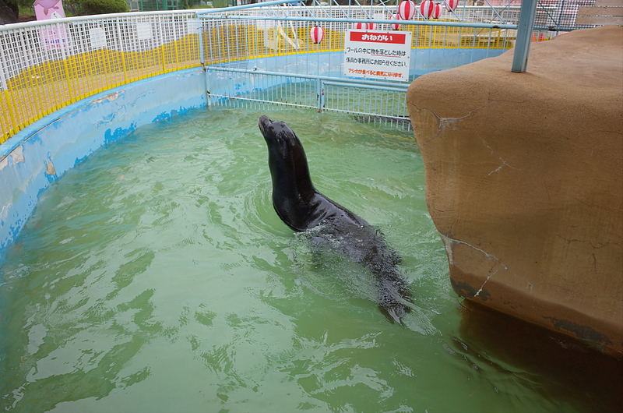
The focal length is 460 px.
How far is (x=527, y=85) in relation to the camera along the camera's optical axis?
225cm

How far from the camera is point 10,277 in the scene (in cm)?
377

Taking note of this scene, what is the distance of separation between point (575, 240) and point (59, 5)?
34.6ft

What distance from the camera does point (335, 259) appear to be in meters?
4.00

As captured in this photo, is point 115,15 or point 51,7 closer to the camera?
point 115,15

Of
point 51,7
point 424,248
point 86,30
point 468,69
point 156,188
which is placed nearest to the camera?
point 468,69

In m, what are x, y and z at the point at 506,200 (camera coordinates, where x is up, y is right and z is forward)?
(0.03, 1.02, 2.39)

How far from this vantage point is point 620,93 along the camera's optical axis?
2078mm

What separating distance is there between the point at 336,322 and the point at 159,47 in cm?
746

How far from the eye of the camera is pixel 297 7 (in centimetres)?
1575

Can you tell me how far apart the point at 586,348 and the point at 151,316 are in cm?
290

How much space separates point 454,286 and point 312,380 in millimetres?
1049

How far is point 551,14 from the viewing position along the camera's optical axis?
42.9 ft

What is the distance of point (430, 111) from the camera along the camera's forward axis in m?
2.42

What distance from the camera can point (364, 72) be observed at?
318 inches

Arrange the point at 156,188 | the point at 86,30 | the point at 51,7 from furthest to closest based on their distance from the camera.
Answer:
the point at 51,7
the point at 86,30
the point at 156,188

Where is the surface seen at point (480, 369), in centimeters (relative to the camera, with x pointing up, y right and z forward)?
(-103, 106, 290)

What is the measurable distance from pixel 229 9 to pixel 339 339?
889cm

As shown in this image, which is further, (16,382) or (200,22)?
(200,22)

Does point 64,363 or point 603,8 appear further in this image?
point 603,8

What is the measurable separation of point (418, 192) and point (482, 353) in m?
2.90

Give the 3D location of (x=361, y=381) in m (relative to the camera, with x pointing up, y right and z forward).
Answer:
(-1.08, 0.31, 2.83)

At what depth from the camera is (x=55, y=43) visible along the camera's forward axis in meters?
6.35
